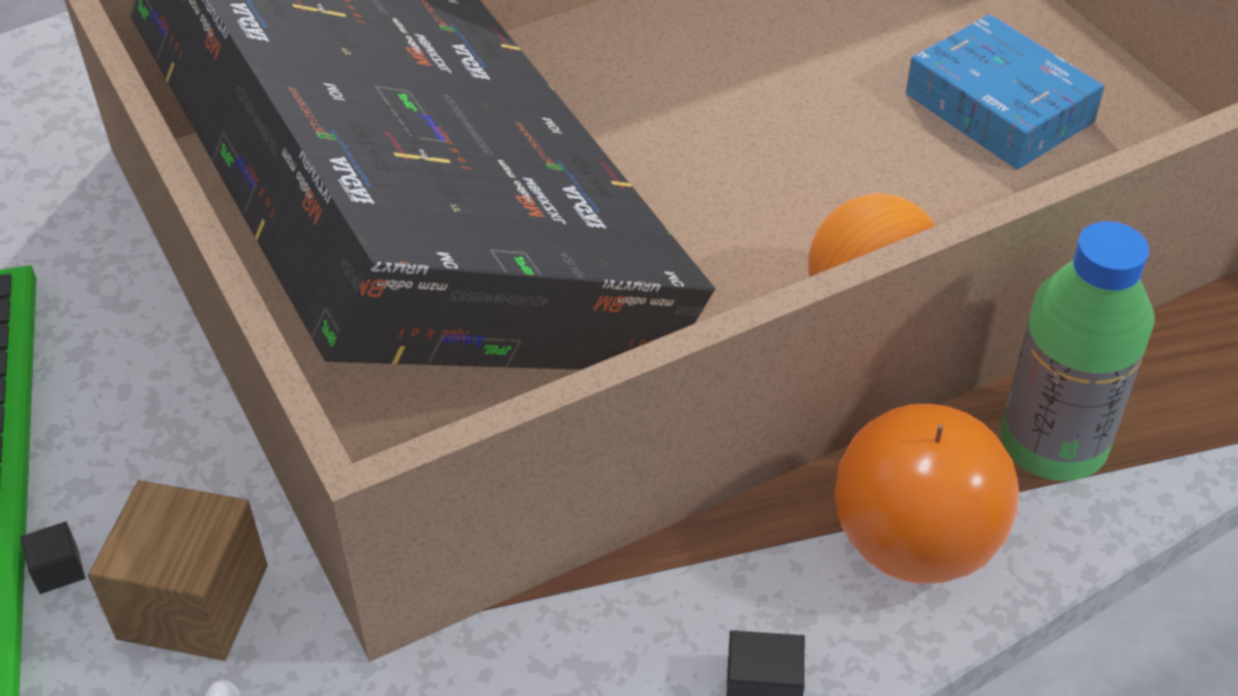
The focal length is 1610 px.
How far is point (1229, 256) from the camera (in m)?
0.870
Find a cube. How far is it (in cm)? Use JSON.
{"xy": [52, 558], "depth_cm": 73.7}
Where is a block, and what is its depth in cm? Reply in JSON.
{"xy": [765, 664], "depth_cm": 69.7}
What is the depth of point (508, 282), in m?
0.728
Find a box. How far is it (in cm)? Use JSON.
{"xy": [1004, 91], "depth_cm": 94.2}
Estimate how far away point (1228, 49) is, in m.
0.933
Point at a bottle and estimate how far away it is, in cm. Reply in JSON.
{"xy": [1079, 357], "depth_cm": 72.5}
